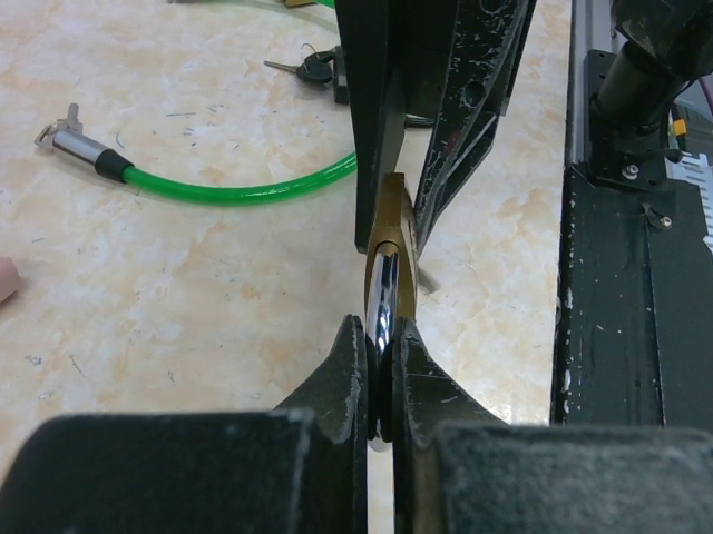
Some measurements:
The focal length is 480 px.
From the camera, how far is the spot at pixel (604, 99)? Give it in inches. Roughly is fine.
17
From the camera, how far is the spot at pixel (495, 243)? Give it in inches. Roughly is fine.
14
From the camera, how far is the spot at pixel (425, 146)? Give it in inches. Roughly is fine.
16
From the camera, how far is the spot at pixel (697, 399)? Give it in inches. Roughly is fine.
12
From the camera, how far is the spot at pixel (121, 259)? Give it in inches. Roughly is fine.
13
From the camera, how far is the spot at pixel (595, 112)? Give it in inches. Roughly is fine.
17
